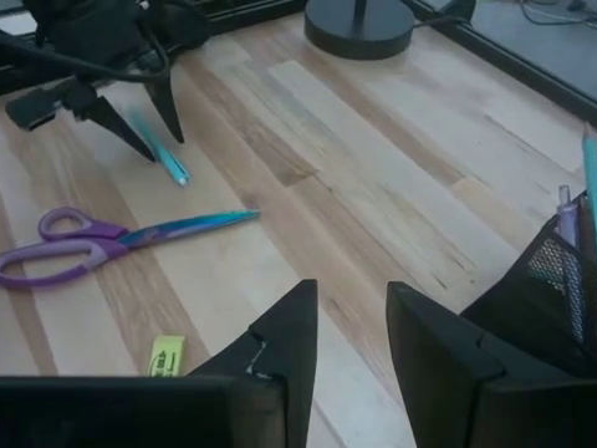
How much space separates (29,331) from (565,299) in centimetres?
36.9

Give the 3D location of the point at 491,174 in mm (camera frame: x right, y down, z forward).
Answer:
(199, -51, 406)

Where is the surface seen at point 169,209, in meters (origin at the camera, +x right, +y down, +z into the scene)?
(-0.115, -0.013, 0.367)

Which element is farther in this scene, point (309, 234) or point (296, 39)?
point (296, 39)

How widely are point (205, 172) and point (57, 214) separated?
0.433 ft

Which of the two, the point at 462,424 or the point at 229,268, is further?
the point at 229,268

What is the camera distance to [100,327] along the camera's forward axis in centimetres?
29.8

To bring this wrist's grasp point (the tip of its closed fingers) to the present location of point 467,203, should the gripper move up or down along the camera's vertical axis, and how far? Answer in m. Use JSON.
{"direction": "up", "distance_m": 0.039}

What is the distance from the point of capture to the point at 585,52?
7.638 ft

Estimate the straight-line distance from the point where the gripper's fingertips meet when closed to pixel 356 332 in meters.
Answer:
0.203

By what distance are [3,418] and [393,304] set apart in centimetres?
7.9

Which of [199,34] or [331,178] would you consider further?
[199,34]

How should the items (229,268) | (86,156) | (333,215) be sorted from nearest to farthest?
(229,268)
(333,215)
(86,156)

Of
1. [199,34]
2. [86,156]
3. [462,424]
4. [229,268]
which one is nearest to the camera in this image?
[462,424]

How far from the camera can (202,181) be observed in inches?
15.34

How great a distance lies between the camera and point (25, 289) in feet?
1.033

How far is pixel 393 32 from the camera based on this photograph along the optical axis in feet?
1.726

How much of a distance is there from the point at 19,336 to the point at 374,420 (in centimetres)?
25.5

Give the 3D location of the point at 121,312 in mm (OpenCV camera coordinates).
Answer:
(-132, 66, 305)

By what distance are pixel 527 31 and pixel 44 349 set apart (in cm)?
301.3

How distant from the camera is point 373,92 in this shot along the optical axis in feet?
1.596

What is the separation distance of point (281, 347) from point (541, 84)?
563 millimetres

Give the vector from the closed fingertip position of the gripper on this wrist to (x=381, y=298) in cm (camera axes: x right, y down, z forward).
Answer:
(5.1, 4.0, 20.9)

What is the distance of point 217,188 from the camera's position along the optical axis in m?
0.383

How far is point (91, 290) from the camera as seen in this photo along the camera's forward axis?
31.5 cm

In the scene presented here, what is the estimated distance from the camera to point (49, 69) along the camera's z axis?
47.0cm

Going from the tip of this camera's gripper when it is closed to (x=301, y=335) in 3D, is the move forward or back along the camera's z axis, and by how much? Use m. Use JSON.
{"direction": "back", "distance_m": 0.036}
